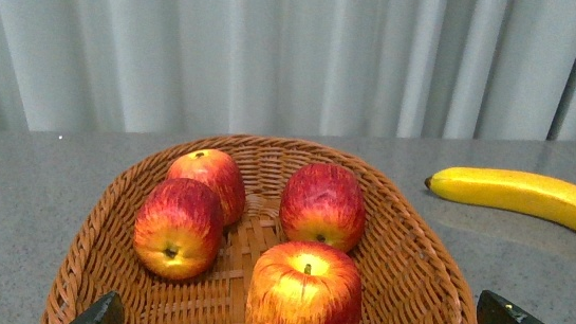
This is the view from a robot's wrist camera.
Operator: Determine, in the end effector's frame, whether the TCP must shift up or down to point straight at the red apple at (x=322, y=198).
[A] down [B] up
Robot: [A]
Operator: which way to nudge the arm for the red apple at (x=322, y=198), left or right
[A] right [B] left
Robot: [A]
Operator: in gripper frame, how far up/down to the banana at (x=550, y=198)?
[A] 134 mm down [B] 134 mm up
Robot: [A]
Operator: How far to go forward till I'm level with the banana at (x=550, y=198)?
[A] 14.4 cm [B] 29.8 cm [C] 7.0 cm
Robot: [B]
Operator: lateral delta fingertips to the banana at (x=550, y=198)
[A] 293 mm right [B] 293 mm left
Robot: [A]
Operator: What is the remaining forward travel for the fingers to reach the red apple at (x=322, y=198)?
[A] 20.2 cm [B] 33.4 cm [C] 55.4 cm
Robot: [A]
